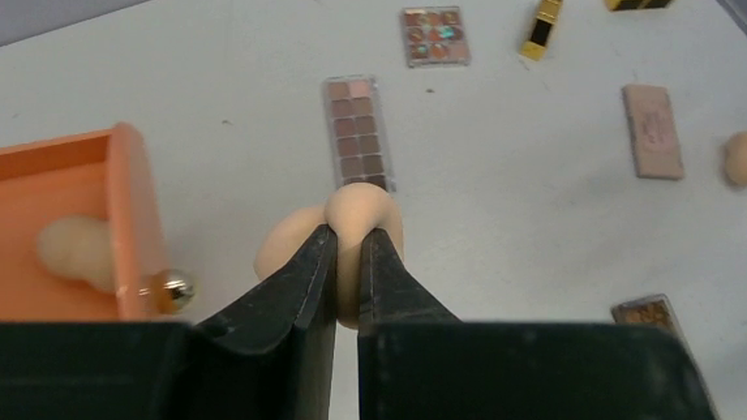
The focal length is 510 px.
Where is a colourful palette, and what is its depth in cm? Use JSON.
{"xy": [434, 29], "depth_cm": 55.3}
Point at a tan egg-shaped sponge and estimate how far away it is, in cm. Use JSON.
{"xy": [74, 244], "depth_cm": 24.7}
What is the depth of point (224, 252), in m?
0.451
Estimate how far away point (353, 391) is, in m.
0.420
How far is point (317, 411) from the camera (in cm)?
8.8
